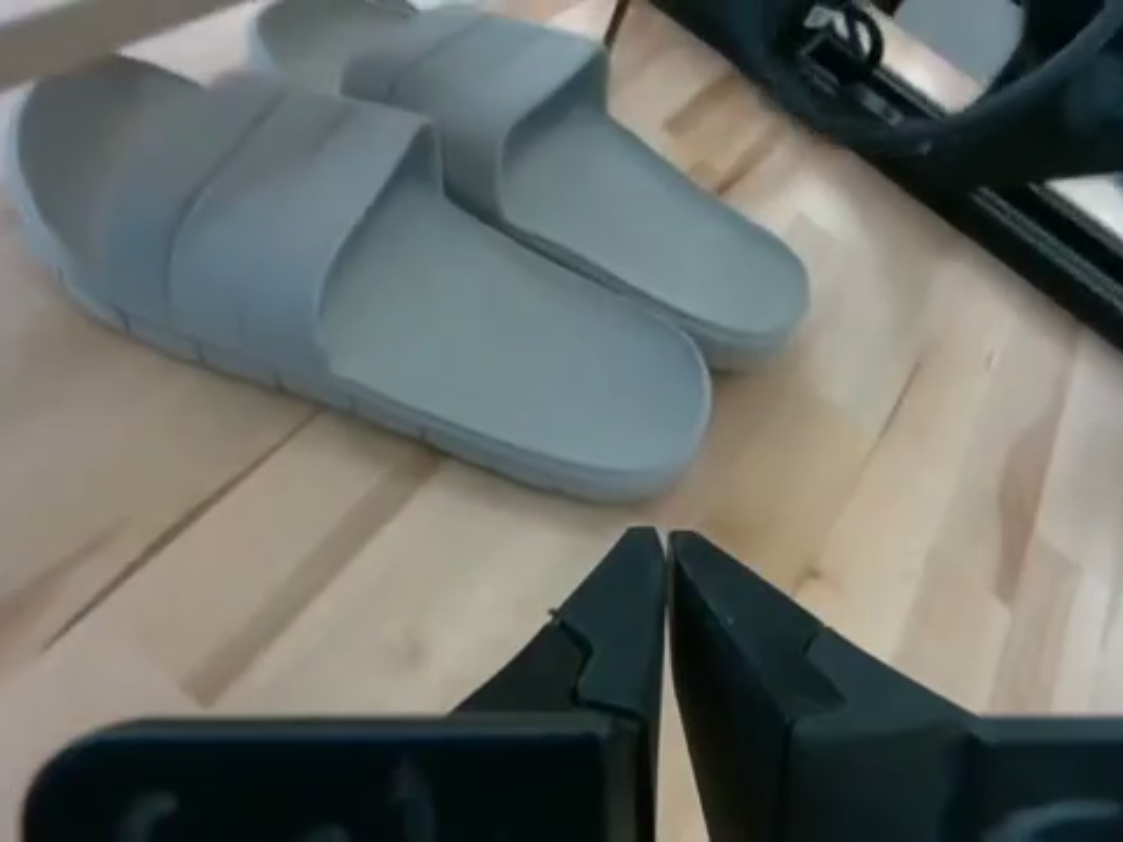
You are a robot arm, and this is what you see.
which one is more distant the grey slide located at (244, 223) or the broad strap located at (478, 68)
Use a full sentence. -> Between the grey slide located at (244, 223) and the broad strap located at (478, 68), the more distant from the lens is the broad strap.
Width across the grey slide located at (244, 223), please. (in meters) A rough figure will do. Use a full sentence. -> The estimated width of the grey slide located at (244, 223) is 0.11m.
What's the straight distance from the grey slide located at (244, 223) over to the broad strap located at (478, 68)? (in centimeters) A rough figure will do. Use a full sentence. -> The grey slide located at (244, 223) and the broad strap located at (478, 68) are 11cm apart.
